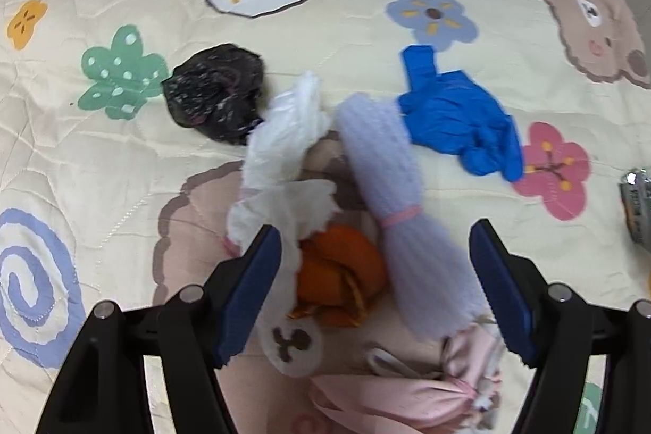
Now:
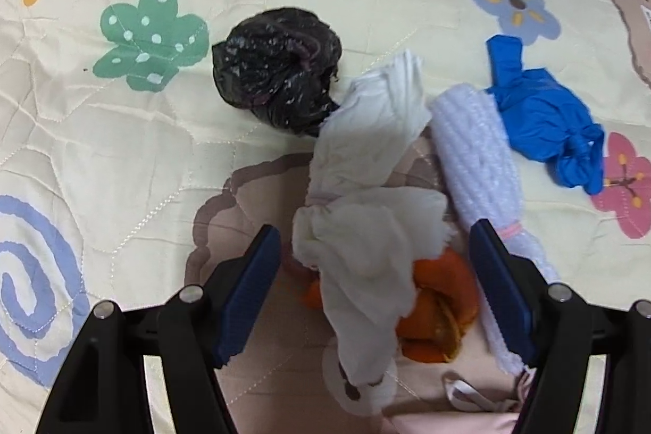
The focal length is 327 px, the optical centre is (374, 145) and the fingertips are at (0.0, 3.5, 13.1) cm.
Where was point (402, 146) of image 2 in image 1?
[302, 149]
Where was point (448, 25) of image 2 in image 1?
[365, 43]
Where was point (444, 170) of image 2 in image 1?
[351, 166]
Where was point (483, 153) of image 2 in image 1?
[376, 149]
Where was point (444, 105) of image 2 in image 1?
[343, 112]
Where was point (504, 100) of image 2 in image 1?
[414, 103]
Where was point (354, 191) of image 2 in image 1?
[270, 186]
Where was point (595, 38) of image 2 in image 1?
[519, 36]
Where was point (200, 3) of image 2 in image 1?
[160, 43]
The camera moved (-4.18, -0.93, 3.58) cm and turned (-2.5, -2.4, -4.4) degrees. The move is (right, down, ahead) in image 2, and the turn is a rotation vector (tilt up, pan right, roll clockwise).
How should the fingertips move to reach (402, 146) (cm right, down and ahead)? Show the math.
In image 1: (302, 149)
Lens distortion: small
Corrected for the turn = (302, 149) rotated by (2.5, 2.4, 4.4) degrees = (317, 130)
Disparity in x = 317 - 402 = -85 px
Pixels from centre = 317 - 374 = -57 px
Depth = (focal length · move right - pixels from centre · move ahead) / disparity = (327 · (-4.18) - (-57) · 3.58) / (-85) = (-1366.86 - (-204.06)) / (-85) = -1162.8 / (-85) = 13.7 cm
Right of the camera = (x - centre x) · depth / focal length = (402 - 374) · 13.7 / 327 = 1.2 cm
Down from the camera = (y - centre y) · depth / focal length = (146 - 145) · 13.7 / 327 = 0.0 cm
From the fingertips = (right, down, depth) - fingertips = (1.2, 0.0, 13.7) - (0.0, 3.5, 13.1) = (1.2, -3.5, 0.6) cm
Between the fingers? no
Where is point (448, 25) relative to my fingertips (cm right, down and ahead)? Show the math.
In image 1: (365, 43)
Lens distortion: too large to triangulate
Depth by eye ≈ 21.3 cm
Right of the camera ≈ 5.1 cm
Down from the camera ≈ -8.3 cm
From the fingertips = (right, down, depth) - fingertips = (5.1, -8.3, 21.3) - (0.0, 3.5, 13.1) = (5.1, -11.8, 8.2) cm
Between the fingers? no
